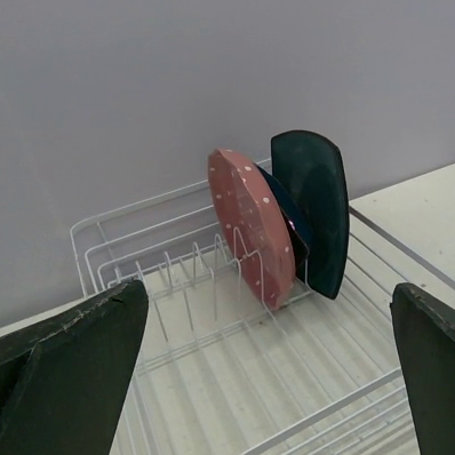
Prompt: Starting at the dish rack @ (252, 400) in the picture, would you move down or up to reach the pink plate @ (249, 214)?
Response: Up

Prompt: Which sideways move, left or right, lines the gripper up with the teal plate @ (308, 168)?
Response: Right

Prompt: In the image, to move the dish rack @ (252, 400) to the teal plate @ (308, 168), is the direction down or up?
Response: Up

